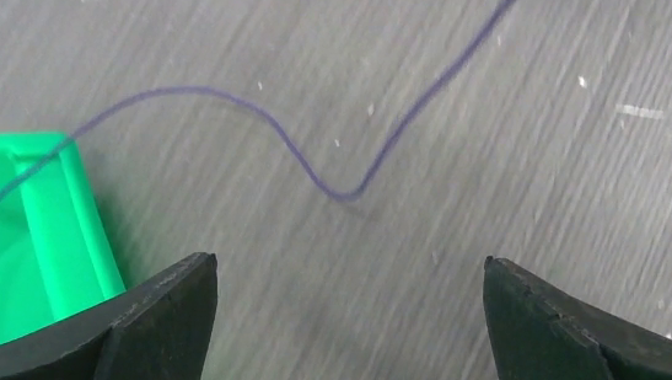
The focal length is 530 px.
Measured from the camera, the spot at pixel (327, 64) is two hundred sixty-four millimetres away.
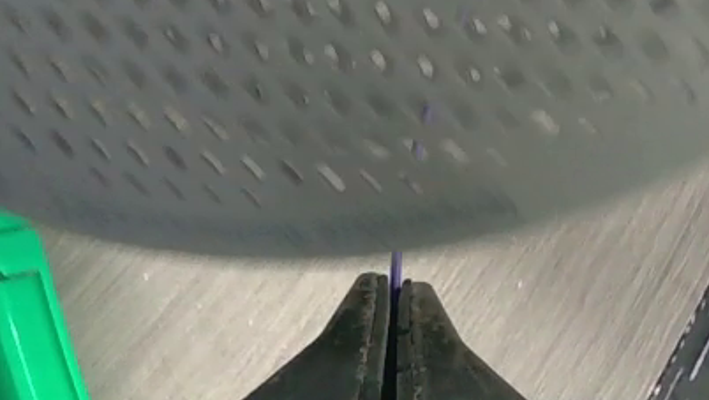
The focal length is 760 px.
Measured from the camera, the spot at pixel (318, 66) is eighty millimetres away.
